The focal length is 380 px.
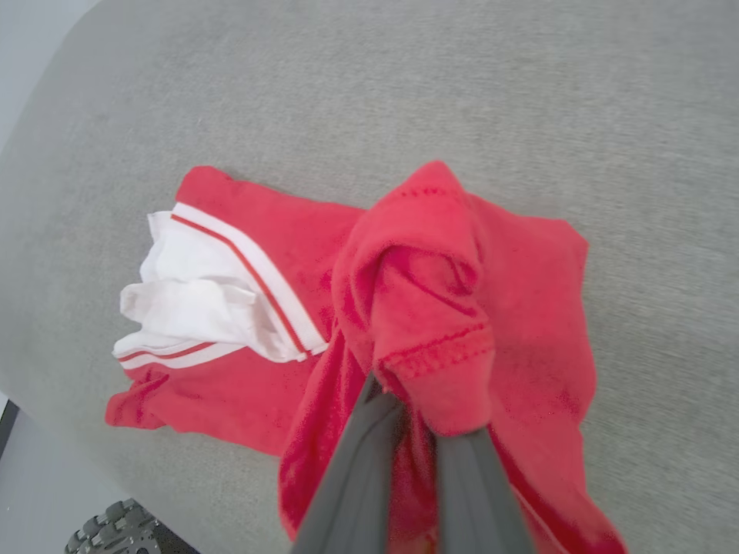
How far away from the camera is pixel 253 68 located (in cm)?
32.0

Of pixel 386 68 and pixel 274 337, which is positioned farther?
pixel 386 68

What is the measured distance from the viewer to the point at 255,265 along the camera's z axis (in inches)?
9.19

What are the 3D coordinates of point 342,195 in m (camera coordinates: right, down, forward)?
(-0.017, -0.053, 0.249)

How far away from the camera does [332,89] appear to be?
0.278 m

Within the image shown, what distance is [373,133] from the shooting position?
25.3 centimetres

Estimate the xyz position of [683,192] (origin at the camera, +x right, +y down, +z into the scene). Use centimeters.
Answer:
(15.8, -4.3, 17.4)

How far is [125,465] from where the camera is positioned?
0.981 feet

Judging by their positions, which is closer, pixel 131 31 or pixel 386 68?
pixel 386 68

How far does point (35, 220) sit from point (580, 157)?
0.493m

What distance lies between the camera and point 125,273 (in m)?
0.320

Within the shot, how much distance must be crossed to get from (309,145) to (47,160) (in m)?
0.340

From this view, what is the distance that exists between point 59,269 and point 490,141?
388mm

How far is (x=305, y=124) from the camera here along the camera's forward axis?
0.911 ft

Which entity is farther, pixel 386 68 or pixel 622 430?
pixel 386 68

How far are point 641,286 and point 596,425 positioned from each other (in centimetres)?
7.0

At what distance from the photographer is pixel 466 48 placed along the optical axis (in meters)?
0.246

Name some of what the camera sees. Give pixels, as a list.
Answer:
- dark wheel [115,527]
- red cloth [421,308]
